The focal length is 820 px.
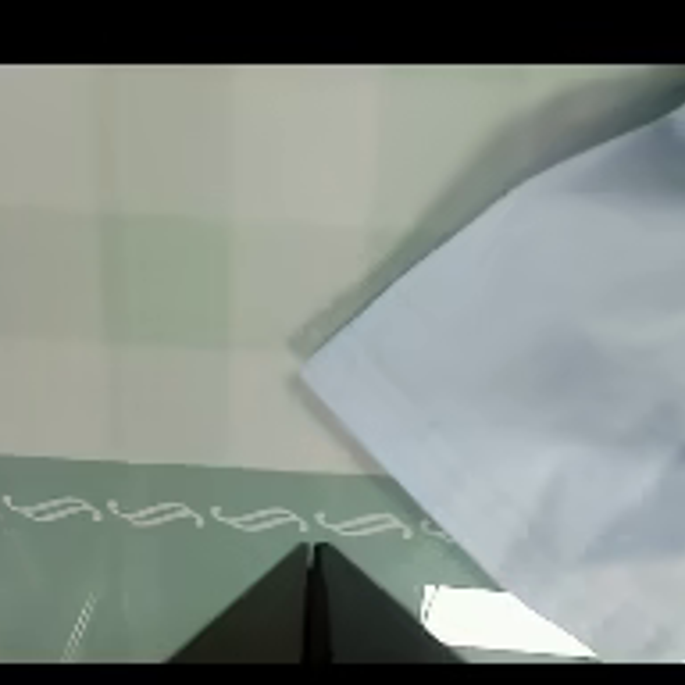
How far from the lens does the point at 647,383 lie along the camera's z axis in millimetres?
285

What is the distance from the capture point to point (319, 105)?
0.252 meters

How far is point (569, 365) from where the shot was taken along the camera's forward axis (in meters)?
0.282

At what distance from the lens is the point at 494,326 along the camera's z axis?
0.908 feet

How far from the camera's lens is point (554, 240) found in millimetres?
268

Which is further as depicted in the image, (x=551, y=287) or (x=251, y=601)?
(x=551, y=287)

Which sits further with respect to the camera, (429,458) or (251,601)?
(429,458)

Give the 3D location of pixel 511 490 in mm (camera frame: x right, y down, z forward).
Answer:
(61, 54, 296)

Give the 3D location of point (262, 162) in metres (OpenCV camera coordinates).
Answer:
(-0.025, -0.056, 0.257)

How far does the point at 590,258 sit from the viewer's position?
0.885ft

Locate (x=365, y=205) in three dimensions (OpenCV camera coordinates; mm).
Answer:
(7, -43, 263)

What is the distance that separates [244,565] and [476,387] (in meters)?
0.111

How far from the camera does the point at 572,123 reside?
25.8cm

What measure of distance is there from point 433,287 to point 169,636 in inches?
6.85

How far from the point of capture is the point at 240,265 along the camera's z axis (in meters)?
0.268

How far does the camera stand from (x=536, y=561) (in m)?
0.307

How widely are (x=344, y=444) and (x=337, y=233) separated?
7.6 centimetres

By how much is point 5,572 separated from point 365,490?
0.142 meters

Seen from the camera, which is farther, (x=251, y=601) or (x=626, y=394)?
(x=626, y=394)

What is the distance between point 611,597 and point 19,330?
239 mm

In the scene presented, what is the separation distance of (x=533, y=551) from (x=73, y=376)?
180mm
